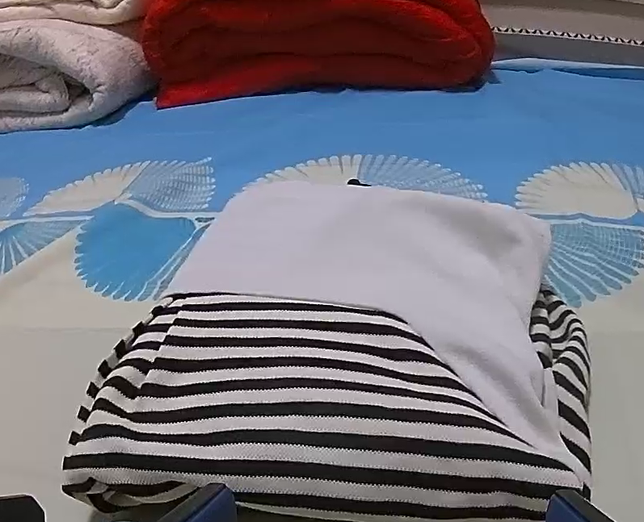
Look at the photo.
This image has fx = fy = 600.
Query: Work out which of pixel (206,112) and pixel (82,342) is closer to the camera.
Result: pixel (82,342)
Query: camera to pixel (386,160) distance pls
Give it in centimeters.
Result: 69.4
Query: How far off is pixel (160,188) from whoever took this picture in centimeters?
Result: 68.8
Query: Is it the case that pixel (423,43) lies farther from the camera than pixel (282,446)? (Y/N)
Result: Y
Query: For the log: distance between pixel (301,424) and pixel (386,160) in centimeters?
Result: 46.8
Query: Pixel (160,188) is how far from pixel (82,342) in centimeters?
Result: 27.5
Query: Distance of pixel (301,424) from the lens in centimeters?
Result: 27.6
